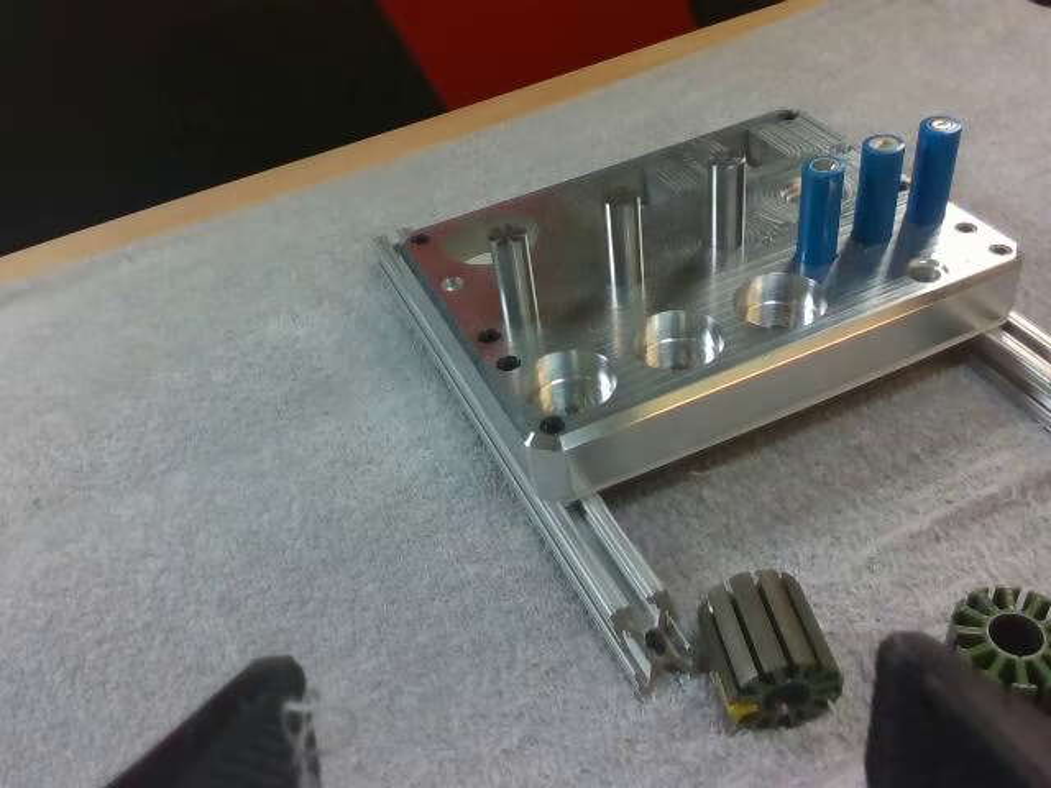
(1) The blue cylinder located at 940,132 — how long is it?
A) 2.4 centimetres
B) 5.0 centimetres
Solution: B
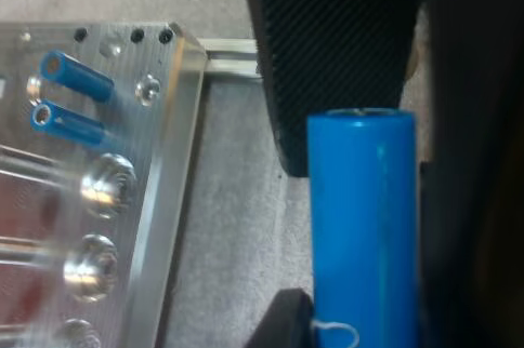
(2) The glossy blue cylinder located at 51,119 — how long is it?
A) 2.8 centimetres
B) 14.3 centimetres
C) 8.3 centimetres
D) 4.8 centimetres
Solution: D
